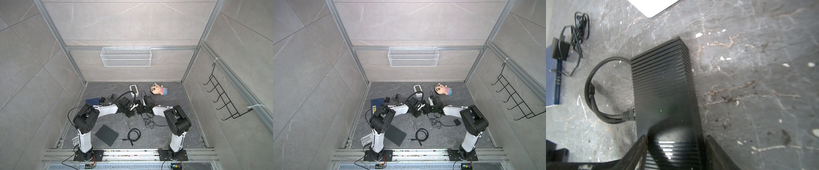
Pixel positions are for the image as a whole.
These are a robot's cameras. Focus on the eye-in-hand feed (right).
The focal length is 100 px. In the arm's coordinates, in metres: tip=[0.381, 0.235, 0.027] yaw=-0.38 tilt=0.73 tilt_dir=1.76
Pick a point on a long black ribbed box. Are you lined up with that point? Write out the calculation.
Long black ribbed box: at (662, 82)
Spot straight below the gripper: (675, 139)
Gap right in the picture: about -0.009 m
Gap up in the picture: about 0.053 m
Picture right, in the arm's axes = (cos(yaw), sin(yaw)) = (cos(-0.38), sin(-0.38)) = (0.929, -0.371)
Picture up, in the arm's axes = (-sin(yaw), cos(yaw)) = (0.371, 0.929)
Move = gap right * picture right + gap up * picture up = -0.009 * (0.929, -0.371) + 0.053 * (0.371, 0.929) = (0.011, 0.053) m
New position = tip + move = (0.381, 0.235) + (0.011, 0.053) = (0.392, 0.288) m
Length of the move = sqrt(0.011^2 + 0.053^2) = 0.054 m
Lined up (within 0.02 m)? 0.054 >= 0.02, so no
